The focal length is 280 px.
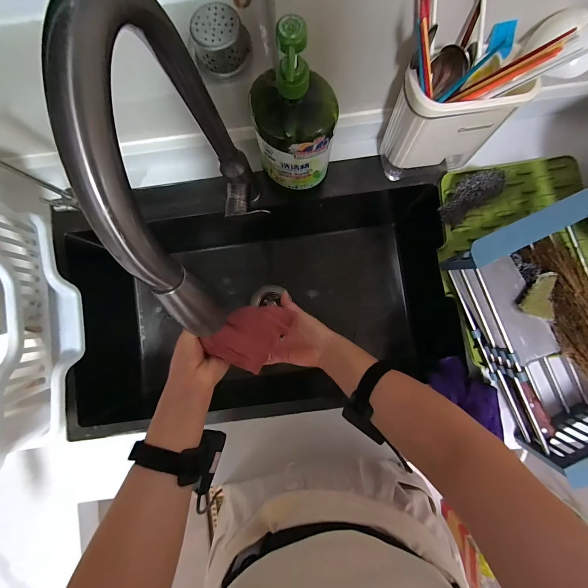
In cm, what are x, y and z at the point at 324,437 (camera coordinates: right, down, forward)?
(6.9, 32.7, 64.5)

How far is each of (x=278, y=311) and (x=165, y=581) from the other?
30.0 centimetres

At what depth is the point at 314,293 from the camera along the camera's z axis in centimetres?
75.6

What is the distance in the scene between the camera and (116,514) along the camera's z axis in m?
0.283

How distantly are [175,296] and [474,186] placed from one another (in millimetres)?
528

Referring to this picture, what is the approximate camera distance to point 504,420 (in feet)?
1.651

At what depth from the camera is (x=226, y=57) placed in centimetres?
36.2

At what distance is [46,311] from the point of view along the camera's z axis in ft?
1.623

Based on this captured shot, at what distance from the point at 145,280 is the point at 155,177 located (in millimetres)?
439

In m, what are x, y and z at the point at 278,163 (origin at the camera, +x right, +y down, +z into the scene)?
(-0.022, -0.188, 0.407)

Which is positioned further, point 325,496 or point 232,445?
point 232,445

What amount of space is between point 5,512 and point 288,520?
561mm

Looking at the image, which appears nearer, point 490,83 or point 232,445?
point 490,83

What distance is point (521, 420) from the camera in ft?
1.525

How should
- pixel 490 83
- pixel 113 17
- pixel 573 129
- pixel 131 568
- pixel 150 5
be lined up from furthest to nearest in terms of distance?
pixel 573 129, pixel 490 83, pixel 131 568, pixel 150 5, pixel 113 17

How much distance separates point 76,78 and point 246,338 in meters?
0.281

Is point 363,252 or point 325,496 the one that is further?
point 363,252

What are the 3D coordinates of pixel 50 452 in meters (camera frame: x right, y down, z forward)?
(-0.445, 0.290, 0.516)

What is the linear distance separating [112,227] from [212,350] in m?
0.247

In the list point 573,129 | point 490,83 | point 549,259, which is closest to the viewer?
point 490,83

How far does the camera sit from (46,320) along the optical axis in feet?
1.621

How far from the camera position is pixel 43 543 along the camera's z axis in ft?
1.674

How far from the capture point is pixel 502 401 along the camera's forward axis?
0.495m
